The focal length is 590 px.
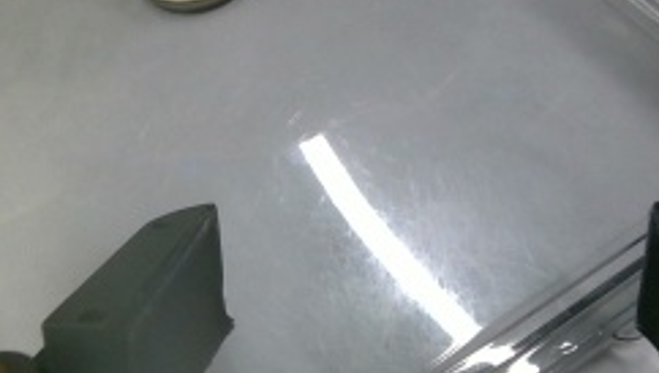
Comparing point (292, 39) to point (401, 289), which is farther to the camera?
point (292, 39)

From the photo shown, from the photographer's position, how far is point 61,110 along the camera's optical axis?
165 mm

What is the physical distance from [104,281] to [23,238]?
0.085 metres

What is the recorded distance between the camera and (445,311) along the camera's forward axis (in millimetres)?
120

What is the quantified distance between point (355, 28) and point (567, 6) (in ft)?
0.189

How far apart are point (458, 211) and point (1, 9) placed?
154mm

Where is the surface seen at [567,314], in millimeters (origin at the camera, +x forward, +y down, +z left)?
(114, 26, -48)

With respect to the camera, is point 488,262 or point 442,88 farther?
point 442,88

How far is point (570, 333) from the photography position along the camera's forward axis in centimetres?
11.2

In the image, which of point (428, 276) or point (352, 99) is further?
point (352, 99)

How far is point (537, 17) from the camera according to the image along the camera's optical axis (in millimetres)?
155

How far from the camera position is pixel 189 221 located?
9.1 cm

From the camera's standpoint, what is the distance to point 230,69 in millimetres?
163

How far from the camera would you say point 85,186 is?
5.96 inches

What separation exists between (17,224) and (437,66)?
0.111 meters

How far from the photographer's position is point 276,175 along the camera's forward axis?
14.3 centimetres

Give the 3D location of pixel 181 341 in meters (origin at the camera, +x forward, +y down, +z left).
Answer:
(0.081, 0.021, 0.020)
